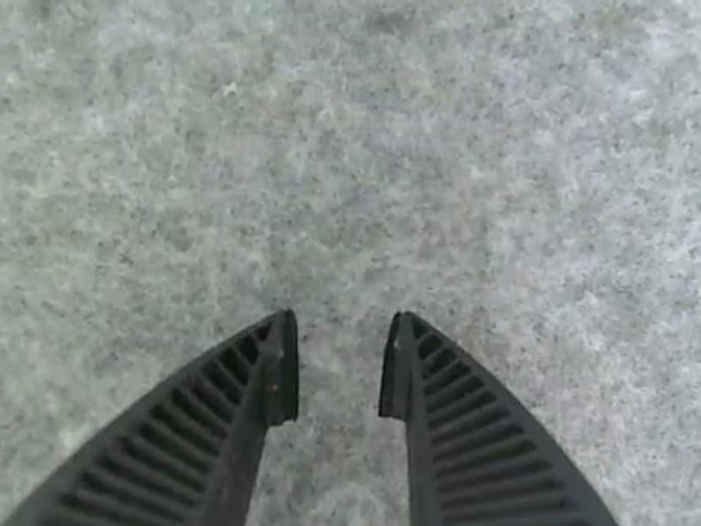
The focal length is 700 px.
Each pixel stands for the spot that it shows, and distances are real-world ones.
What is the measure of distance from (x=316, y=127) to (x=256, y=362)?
50mm

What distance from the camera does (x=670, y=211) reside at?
150 millimetres

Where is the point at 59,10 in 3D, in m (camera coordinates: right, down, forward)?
(-0.055, -0.048, 0.130)

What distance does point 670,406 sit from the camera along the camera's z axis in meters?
0.15

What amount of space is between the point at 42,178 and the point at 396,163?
6.8cm

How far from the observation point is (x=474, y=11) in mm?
144

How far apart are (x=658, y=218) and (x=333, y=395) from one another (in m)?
0.08

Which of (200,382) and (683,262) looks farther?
(683,262)

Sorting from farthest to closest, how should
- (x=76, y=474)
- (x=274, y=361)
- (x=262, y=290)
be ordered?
1. (x=262, y=290)
2. (x=274, y=361)
3. (x=76, y=474)

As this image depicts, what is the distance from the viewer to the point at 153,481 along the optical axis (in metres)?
0.09

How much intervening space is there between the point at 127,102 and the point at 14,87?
0.067 ft

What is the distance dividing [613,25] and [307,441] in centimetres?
10.9

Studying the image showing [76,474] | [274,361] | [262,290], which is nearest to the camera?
[76,474]

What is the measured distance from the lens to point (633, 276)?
0.487 feet

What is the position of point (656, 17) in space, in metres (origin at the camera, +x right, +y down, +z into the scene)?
(0.067, -0.054, 0.152)

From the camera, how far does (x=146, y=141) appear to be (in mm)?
133

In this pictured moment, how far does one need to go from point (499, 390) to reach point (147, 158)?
0.08 m

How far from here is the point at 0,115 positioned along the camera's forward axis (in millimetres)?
128

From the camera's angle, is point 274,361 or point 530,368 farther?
point 530,368

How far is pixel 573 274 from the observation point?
5.77 inches

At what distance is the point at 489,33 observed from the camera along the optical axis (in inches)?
5.71

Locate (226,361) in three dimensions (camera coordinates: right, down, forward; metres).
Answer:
(-0.020, 0.016, 0.116)
